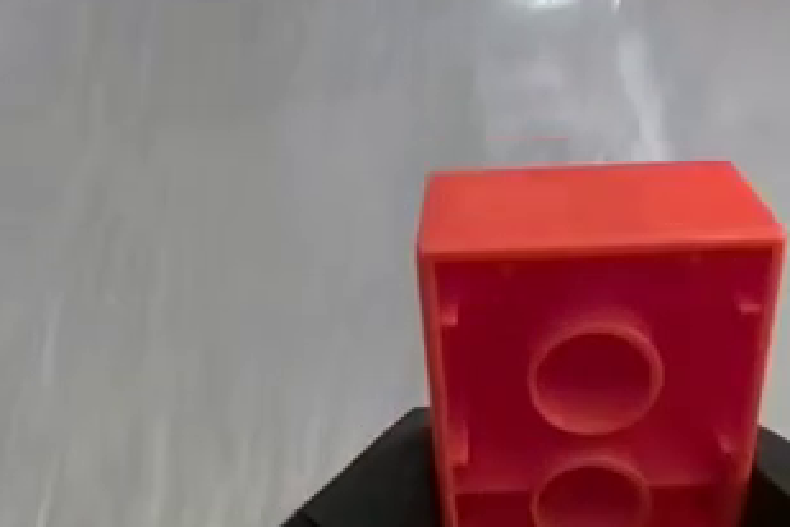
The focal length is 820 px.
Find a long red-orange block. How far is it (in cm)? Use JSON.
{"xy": [596, 267], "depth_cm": 7.6}
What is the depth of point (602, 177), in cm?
8.9
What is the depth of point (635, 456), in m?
0.085
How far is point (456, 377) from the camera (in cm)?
8.1
